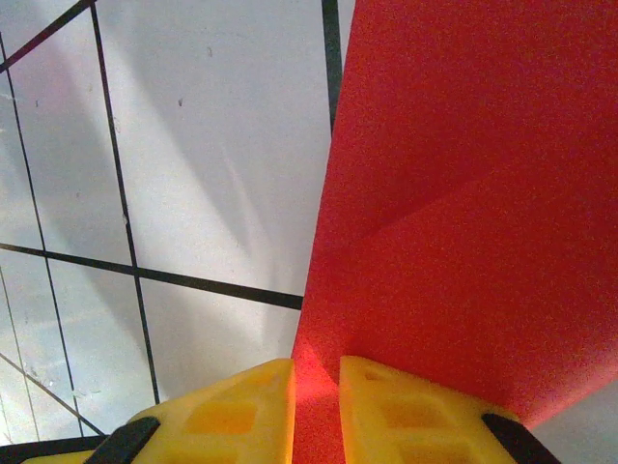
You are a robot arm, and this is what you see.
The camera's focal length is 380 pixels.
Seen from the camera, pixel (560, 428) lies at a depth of 67 millimetres.
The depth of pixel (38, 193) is 202 millimetres.
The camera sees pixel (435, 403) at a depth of 68 millimetres.
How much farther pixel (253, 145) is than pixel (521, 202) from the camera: 40 millimetres.
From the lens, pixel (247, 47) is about 94 millimetres away.
